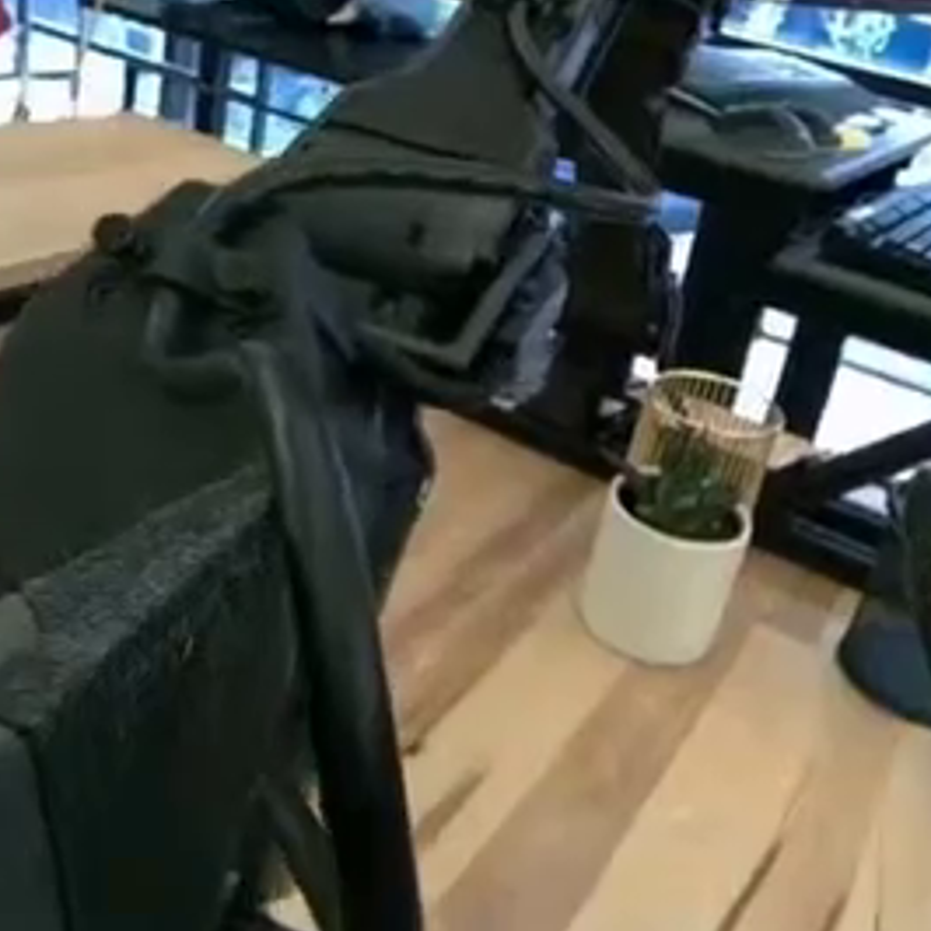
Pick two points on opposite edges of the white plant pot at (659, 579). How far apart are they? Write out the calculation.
Actual size ≈ 7.1 cm
Opposite edges: (593, 560), (726, 604)
Size in the image = √((726 - 593)² + (604 - 560)²) = 140 px
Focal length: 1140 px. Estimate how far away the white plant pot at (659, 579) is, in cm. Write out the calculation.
Distance from the camera = focal length · actual size / size in the image = 1140 · 7.1 / 140 = 57.8 cm
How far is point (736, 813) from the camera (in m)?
0.489
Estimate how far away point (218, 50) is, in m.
2.715
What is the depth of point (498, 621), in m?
0.586
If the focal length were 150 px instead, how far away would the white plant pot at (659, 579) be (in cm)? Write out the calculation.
Distance from the camera = focal length · actual size / size in the image = 150 · 7.1 / 140 = 7.6 cm
